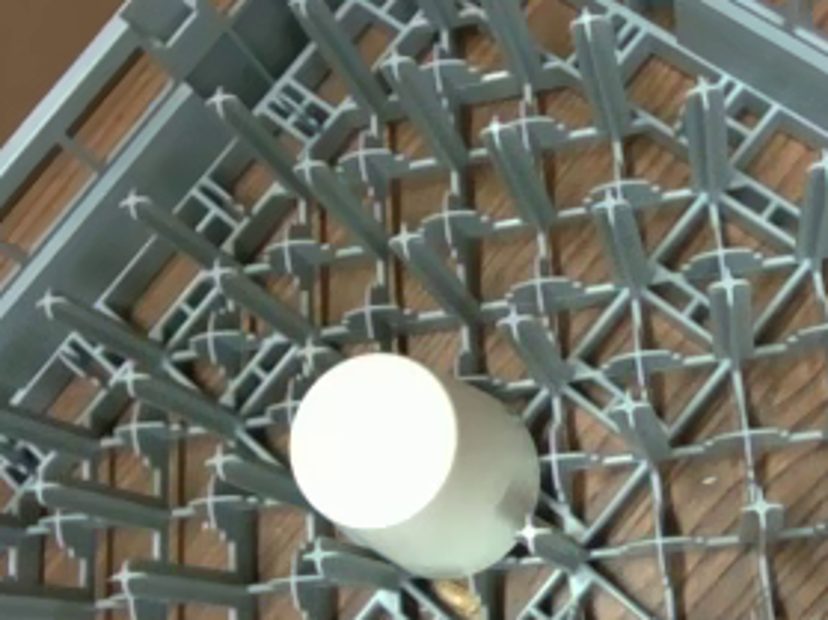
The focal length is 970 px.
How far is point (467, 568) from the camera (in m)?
0.364
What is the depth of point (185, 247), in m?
0.418
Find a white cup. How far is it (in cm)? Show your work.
Position in the image: (414, 449)
Edge pixels: (366, 543), (459, 381)
Apparent span = √((459 − 366)² + (543 − 381)²) = 187 px
Physical span ≈ 6.0 cm
Distance = focal length × physical span / apparent span = 970 × 6.0 / 187 = 31.1 cm
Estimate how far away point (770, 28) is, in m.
0.366
